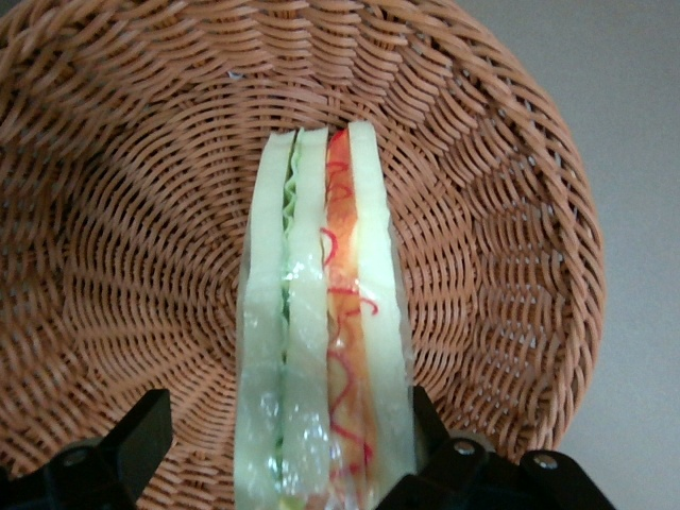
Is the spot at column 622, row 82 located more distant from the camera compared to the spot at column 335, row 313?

yep

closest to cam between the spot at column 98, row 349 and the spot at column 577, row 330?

the spot at column 577, row 330

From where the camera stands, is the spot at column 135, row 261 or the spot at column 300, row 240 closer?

the spot at column 300, row 240

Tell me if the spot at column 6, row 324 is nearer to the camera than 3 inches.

nope

